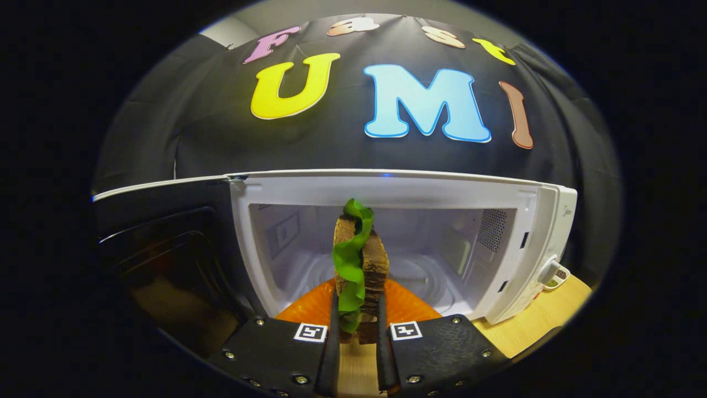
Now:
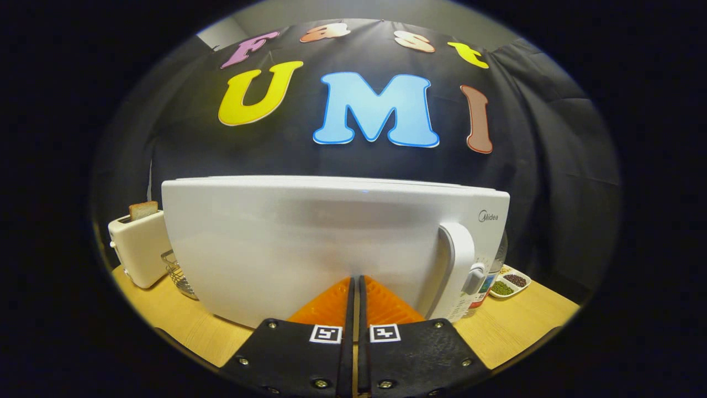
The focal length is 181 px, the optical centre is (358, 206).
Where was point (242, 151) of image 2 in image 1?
[283, 146]
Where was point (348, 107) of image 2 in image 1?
[398, 99]
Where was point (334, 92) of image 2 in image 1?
[381, 84]
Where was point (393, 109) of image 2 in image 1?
[444, 103]
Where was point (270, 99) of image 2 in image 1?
[310, 90]
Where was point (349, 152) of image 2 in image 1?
[404, 146]
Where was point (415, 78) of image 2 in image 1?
[458, 73]
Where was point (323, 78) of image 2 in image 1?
[366, 70]
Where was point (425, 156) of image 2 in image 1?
[477, 151]
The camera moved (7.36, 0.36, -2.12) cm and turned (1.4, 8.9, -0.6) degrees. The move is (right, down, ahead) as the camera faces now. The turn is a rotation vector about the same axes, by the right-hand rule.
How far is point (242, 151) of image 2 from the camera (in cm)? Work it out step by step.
Same point in image 1: (283, 146)
Lens distortion: too large to triangulate
Depth by eye ≈ 43.7 cm
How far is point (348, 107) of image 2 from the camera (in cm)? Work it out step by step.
Same point in image 1: (398, 99)
Lens distortion: too large to triangulate
Depth by eye ≈ 42.7 cm
